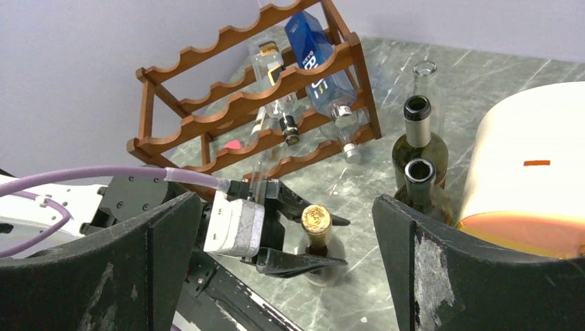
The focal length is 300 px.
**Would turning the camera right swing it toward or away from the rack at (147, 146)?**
away from

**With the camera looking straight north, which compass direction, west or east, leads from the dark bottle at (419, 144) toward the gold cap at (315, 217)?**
west

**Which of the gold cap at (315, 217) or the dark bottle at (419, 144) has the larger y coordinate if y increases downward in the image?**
the gold cap

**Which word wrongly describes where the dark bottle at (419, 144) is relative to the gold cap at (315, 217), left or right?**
left

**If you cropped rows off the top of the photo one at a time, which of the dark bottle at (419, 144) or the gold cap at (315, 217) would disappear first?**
the dark bottle

